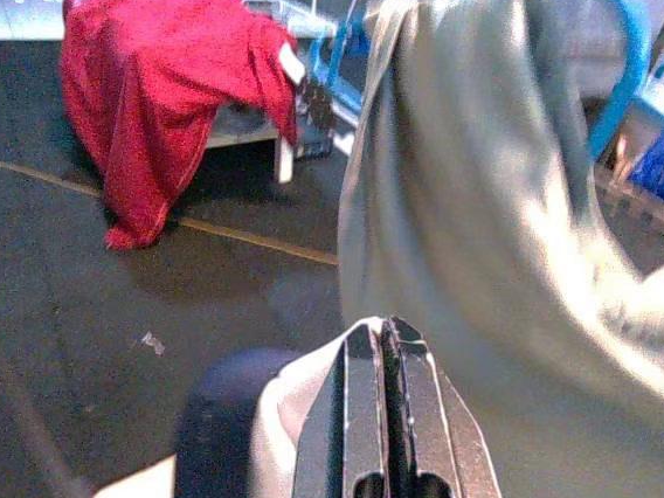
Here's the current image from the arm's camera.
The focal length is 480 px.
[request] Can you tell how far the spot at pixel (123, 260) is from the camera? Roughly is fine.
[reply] Close to 1.3 m.
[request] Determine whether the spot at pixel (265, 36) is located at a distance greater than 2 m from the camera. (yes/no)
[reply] No
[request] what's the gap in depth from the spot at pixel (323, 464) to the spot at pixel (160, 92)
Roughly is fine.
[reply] The spot at pixel (160, 92) is farther by 1.1 m.
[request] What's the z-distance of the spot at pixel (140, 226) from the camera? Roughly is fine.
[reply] 1.3 m, roughly.
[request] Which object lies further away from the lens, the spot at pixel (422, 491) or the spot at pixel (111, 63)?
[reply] Farther: the spot at pixel (111, 63)
